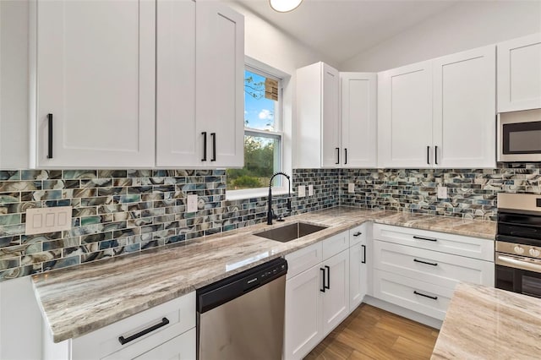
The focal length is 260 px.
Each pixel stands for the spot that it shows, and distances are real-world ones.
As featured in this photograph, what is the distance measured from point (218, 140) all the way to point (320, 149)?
128 centimetres

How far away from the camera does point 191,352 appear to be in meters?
1.10

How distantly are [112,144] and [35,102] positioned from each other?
10.9 inches

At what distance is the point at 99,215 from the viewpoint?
135 cm

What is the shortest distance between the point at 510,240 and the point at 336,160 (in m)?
1.49

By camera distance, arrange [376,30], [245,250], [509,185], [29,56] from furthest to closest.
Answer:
1. [376,30]
2. [509,185]
3. [245,250]
4. [29,56]

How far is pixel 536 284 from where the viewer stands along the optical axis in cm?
176

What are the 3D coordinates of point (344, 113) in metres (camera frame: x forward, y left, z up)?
(2.80, -0.80, 0.71)

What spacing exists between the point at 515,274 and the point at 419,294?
695mm

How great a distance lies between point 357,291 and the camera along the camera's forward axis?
7.93ft

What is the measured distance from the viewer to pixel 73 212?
1269 millimetres

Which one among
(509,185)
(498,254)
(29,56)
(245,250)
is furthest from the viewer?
(509,185)

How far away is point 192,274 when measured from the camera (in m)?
1.19

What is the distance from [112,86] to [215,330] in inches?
46.0

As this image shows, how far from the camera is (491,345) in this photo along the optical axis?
0.72m

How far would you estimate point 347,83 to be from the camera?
278 centimetres

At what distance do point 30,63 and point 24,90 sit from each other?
15 centimetres

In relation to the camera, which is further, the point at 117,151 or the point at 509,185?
the point at 509,185

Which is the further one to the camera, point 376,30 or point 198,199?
point 376,30

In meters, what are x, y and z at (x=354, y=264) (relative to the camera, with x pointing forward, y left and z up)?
(2.36, -0.76, -0.76)

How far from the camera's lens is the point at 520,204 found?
227 centimetres

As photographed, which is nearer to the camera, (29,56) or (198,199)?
(29,56)

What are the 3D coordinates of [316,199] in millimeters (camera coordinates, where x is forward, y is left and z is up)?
(2973, -526, -227)
